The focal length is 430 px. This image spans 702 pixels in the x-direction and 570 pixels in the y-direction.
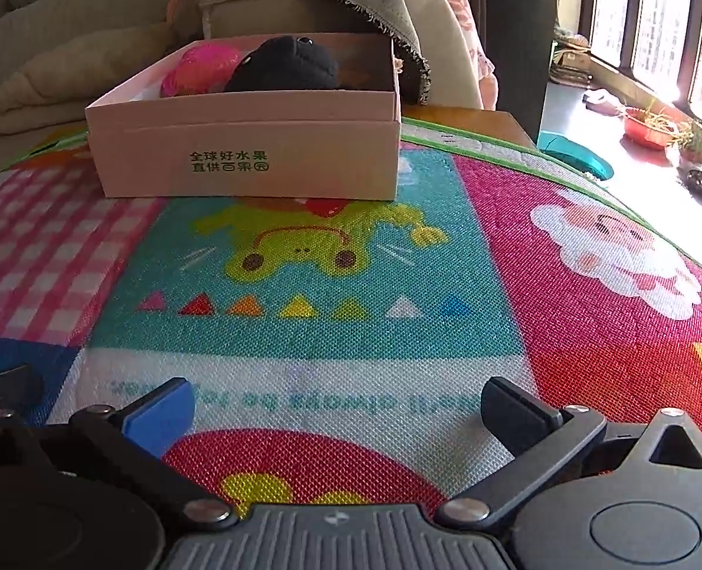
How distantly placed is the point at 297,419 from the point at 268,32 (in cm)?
38.8

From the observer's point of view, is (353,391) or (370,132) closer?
(353,391)

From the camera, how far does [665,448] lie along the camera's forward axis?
75mm

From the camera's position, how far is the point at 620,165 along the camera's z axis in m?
1.628

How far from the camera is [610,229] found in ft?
0.800

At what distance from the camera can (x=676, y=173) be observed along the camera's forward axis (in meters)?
1.619

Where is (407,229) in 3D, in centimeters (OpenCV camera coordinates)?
(3.1, -3.0, 24.0)

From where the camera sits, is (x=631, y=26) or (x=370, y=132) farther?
(x=631, y=26)

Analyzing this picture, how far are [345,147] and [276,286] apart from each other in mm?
92

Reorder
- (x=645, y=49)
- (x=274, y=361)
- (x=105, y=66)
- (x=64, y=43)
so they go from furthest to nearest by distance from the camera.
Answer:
(x=645, y=49) > (x=64, y=43) > (x=105, y=66) > (x=274, y=361)

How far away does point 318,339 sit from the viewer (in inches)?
7.07

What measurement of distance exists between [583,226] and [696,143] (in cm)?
212.3

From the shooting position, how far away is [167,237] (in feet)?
0.776

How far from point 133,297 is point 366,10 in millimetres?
310

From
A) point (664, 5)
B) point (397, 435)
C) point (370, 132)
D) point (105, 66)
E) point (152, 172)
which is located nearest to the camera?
point (397, 435)

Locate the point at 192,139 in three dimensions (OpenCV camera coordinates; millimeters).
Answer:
(-95, -87, 241)

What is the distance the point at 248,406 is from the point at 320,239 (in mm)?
106

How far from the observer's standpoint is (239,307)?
0.194 m

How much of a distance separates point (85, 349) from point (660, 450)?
211 mm

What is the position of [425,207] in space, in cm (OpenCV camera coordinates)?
(4.5, -4.6, 25.7)

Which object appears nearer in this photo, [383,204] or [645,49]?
[383,204]

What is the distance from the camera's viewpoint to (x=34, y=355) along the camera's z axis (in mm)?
167

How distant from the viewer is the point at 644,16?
209.2 cm
